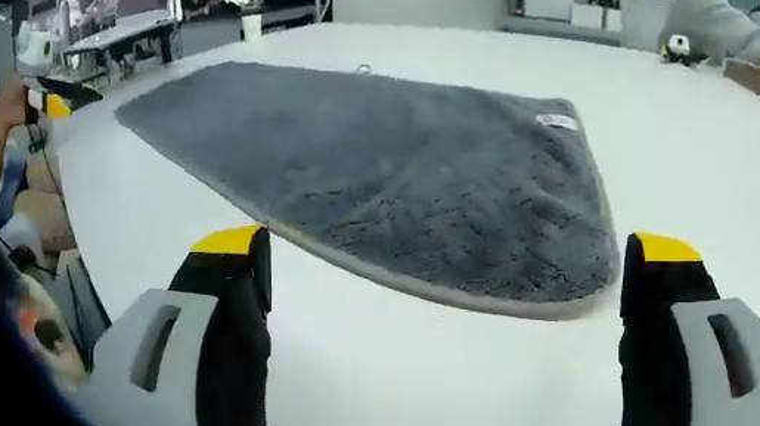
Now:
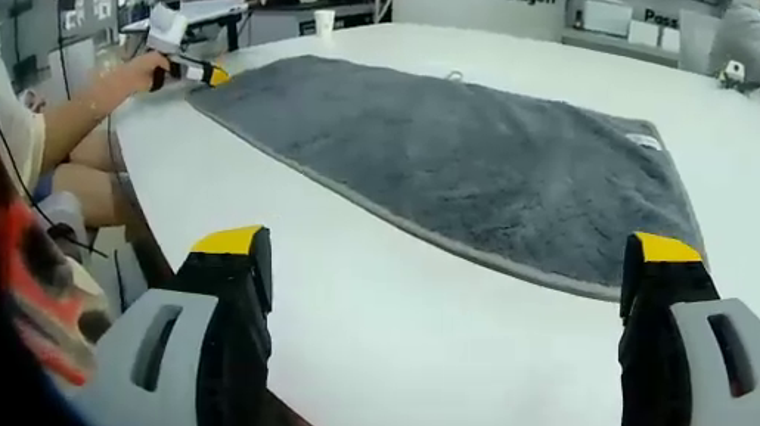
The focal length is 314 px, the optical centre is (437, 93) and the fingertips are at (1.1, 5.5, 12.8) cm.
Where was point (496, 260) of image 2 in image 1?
[344, 258]
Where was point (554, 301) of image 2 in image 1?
[402, 307]
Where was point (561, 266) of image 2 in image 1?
[415, 267]
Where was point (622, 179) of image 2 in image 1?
[515, 165]
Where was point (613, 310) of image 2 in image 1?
[479, 319]
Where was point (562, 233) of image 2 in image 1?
[425, 231]
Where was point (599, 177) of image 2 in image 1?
[488, 165]
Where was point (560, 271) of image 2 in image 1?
[411, 274]
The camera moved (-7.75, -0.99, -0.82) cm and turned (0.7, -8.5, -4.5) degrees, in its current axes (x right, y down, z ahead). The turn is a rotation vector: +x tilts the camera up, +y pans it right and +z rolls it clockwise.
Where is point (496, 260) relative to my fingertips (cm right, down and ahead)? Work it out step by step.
In image 1: (344, 258)
Lens distortion: too large to triangulate
Estimated depth ≈ 17.9 cm
Right of the camera ≈ 3.8 cm
Down from the camera ≈ 10.7 cm
From the fingertips = (right, down, depth) - fingertips = (3.8, 10.7, 17.9) - (1.1, 5.5, 12.8) = (2.7, 5.2, 5.1) cm
Would closing now pinch that exact spot? no
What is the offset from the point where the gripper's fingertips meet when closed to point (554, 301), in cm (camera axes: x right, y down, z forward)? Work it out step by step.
In image 1: (402, 307)
Lens distortion: too large to triangulate
Estimated depth ≈ 14.9 cm
Right of the camera ≈ 7.0 cm
Down from the camera ≈ 12.5 cm
From the fingertips = (right, down, depth) - fingertips = (7.0, 12.5, 14.9) - (1.1, 5.5, 12.8) = (5.9, 7.0, 2.1) cm
Would closing now pinch that exact spot? no
